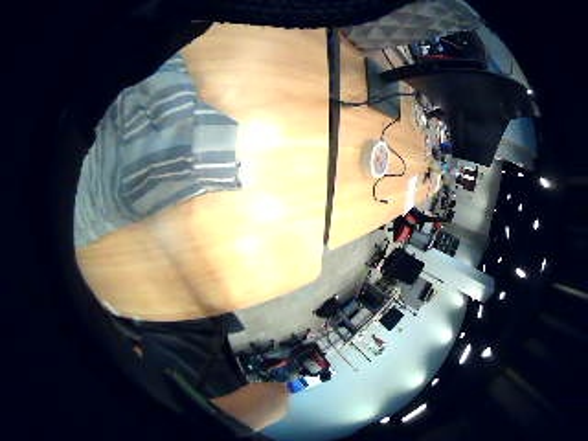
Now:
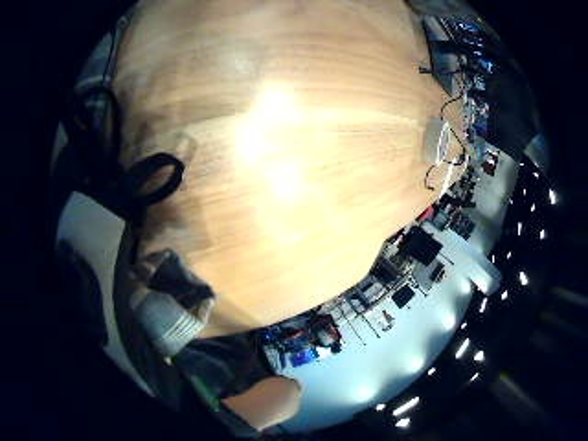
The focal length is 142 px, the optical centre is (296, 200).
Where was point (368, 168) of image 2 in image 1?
[304, 181]
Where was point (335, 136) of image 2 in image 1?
[274, 160]
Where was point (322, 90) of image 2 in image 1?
[263, 134]
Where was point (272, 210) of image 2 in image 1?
[235, 207]
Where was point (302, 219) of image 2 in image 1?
[257, 217]
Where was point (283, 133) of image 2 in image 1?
[241, 158]
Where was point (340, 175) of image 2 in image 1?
[282, 186]
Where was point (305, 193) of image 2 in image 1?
[257, 197]
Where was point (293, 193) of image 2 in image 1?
[248, 196]
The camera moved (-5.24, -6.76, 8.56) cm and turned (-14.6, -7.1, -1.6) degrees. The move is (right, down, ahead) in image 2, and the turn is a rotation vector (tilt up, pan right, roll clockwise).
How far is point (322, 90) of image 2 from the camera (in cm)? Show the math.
Match in image 1: (263, 134)
Lens distortion: too large to triangulate
Depth ≈ 11.4 cm
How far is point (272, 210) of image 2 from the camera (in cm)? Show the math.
Match in image 1: (235, 207)
Lens distortion: small
Corrected for the turn = (235, 207) rotated by (14.6, 7.1, 1.6) degrees = (254, 169)
Disparity in y = 169 - 210 = -41 px
Pixels from centre = 169 - 200 = -31 px
Depth = (focal length * move down - pixels from centre * move ahead) / disparity = (142 * (-6.76) - (-31) * 8.56) / (-41) = (-959.92 - (-265.36)) / (-41) = -694.56 / (-41) = 16.9 cm
